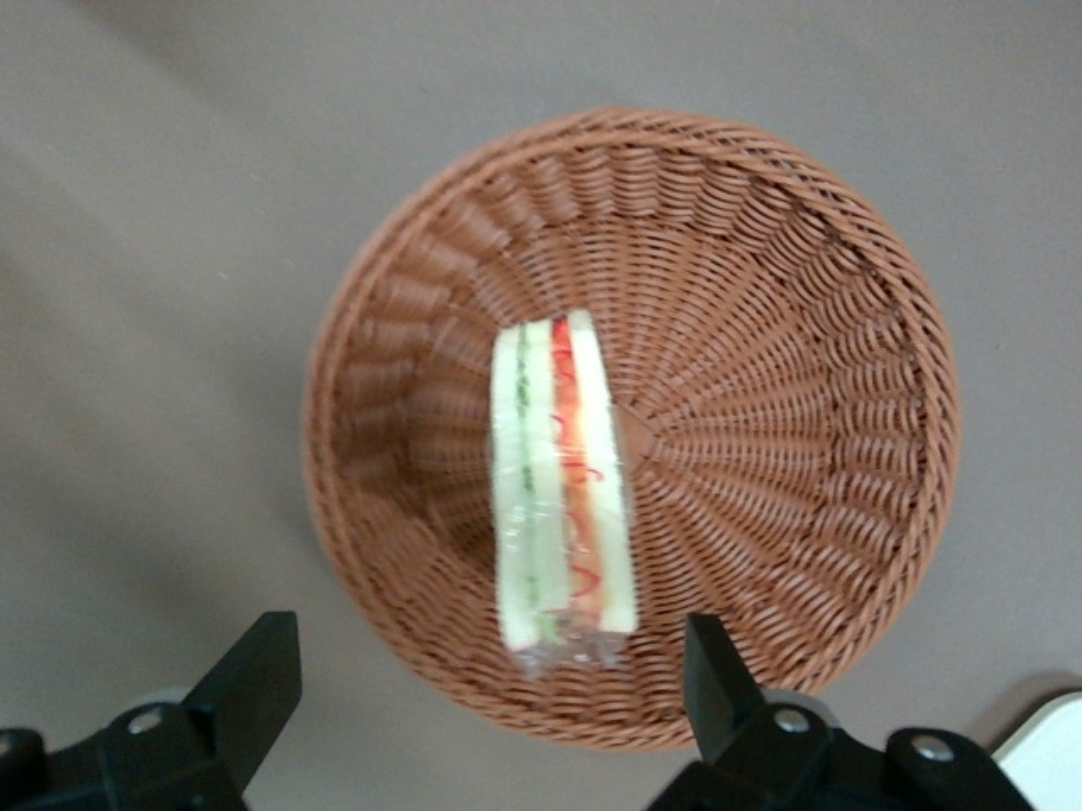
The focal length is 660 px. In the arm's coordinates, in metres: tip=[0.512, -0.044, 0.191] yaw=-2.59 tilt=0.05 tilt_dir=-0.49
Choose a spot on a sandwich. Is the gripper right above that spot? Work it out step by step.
Sandwich: pixel (563, 492)
Where the gripper would land: (518, 525)
Error right in the image ≈ 0.018 m
Error up in the image ≈ 0.010 m
Image right, in the arm's axes = (cos(yaw), sin(yaw)) = (cos(-2.59), sin(-2.59)) = (-0.852, -0.524)
Image up, in the arm's axes = (-sin(yaw), cos(yaw)) = (0.524, -0.852)
Move = error right · image right + error up · image up = 0.018 · (-0.852, -0.524) + 0.010 · (0.524, -0.852) = (-0.010, -0.018) m
Target = tip + move = (0.512, -0.044) + (-0.010, -0.018) = (0.502, -0.062) m
Length of the move = √((-0.010)² + (-0.018)²) = 0.021 m
Lined up (within 0.02 m)? 0.021 ≥ 0.02, so no
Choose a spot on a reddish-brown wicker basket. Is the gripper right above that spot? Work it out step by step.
Reddish-brown wicker basket: pixel (797, 340)
Where the gripper would land: (518, 525)
Error right in the image ≈ 0.134 m
Error up in the image ≈ 0.068 m
Image right, in the arm's axes = (cos(yaw), sin(yaw)) = (cos(-2.59), sin(-2.59)) = (-0.852, -0.524)
Image up, in the arm's axes = (-sin(yaw), cos(yaw)) = (0.524, -0.852)
Move = error right · image right + error up · image up = 0.134 · (-0.852, -0.524) + 0.068 · (0.524, -0.852) = (-0.079, -0.128) m
Target = tip + move = (0.512, -0.044) + (-0.079, -0.128) = (0.433, -0.172) m
Length of the move = √((-0.079)² + (-0.128)²) = 0.150 m
Lined up (within 0.02 m)? 0.150 ≥ 0.02, so no
